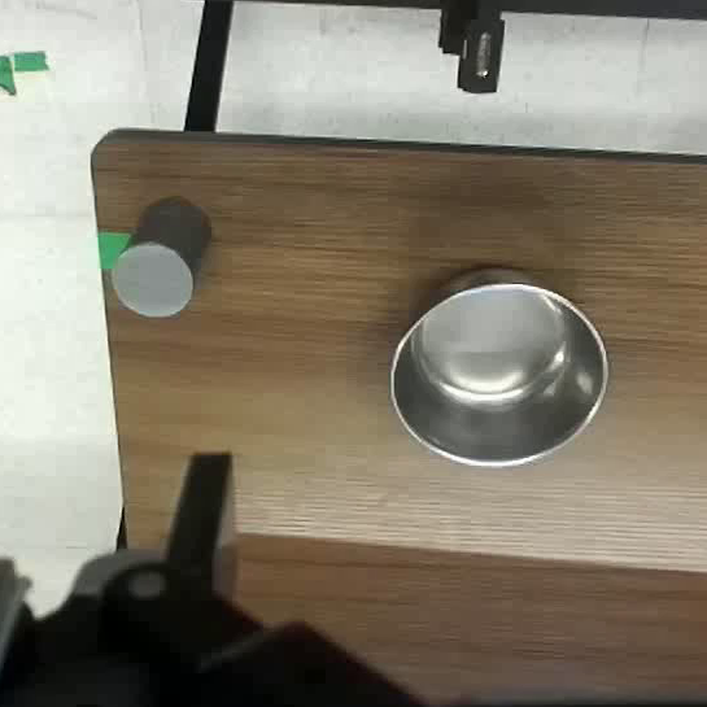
[request] The grey cylinder seen at (155,270): how wide? Give it in centimetres. No need to be exact. Say it as you would aloud.
[reply] four centimetres
[request] How wide do my fingers need to spread to hold the silver bowl? Give it in centimetres. No need to be exact. Say it as you would aloud.
[reply] eleven centimetres
[request] Tell me the distance from the camera to the silver bowl. Give it in centimetres. No need to be exact. Say it as you would aloud.
[reply] fifty-seven centimetres
